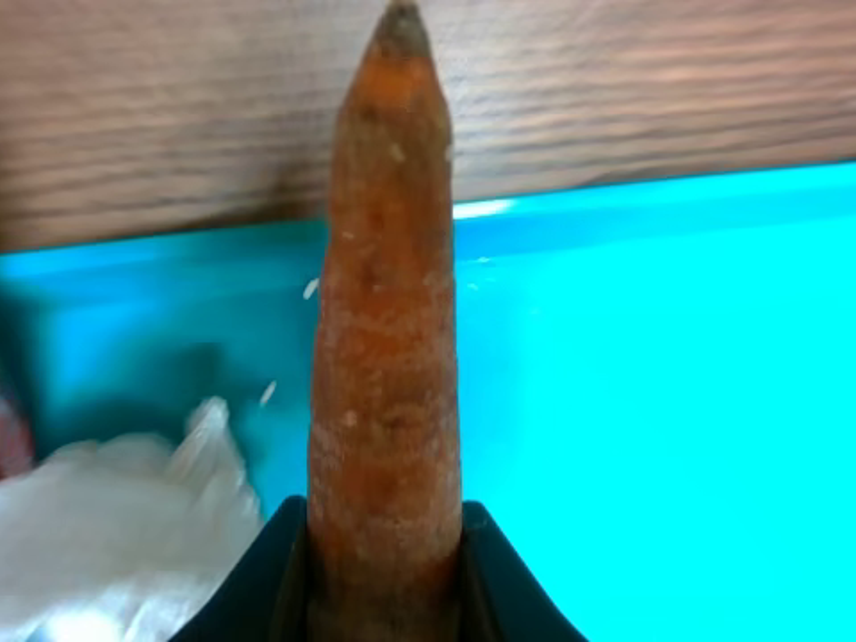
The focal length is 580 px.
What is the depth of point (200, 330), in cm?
15.0
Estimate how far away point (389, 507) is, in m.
0.073
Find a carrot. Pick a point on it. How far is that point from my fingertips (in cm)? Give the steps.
Where the fingertips would meet: at (376, 528), depth ≈ 9.5 cm
Carrot: at (384, 507), depth ≈ 7.3 cm
Ahead = object depth - fingertip depth = 7.3 - 9.5 = -2.2 cm
Right of the fingertips ≈ 0.1 cm
Down from the fingertips ≈ -1.1 cm
Total distance = √(ahead² + right² + down²) = √((-2.2)² + 0.1² + (-1.1)²) = 2.5 cm
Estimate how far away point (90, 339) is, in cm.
14.9
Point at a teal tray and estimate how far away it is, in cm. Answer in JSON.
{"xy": [705, 318], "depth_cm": 15.9}
